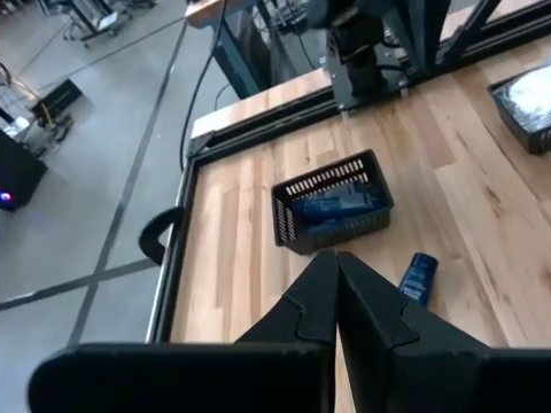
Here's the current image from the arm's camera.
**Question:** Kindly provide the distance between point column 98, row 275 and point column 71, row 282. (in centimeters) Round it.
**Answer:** 21 cm

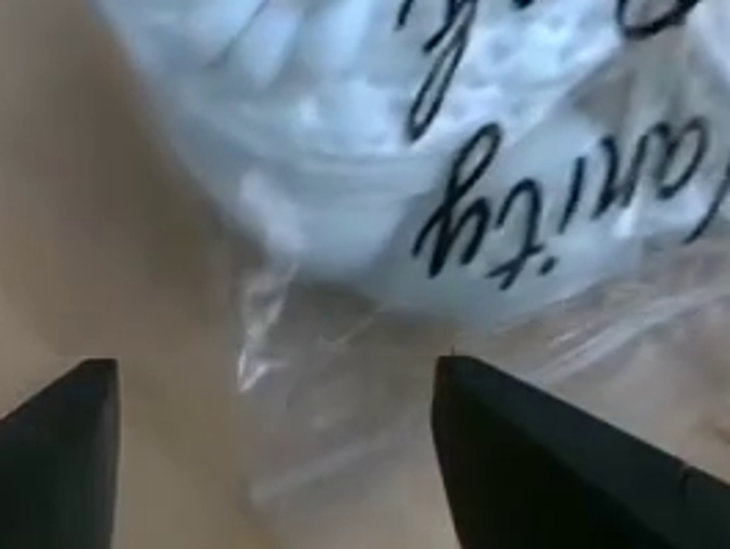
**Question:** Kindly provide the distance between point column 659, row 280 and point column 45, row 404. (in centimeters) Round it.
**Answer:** 8 cm

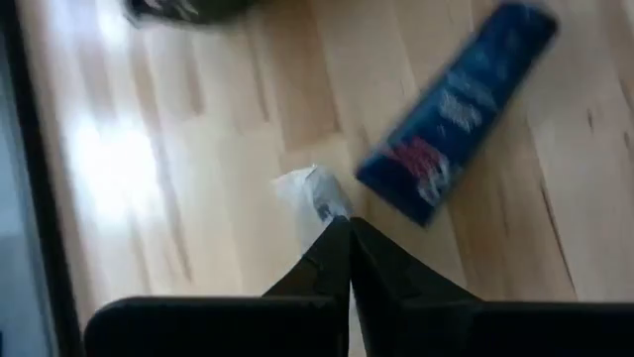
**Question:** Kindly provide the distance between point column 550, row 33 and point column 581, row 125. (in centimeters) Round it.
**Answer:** 4 cm

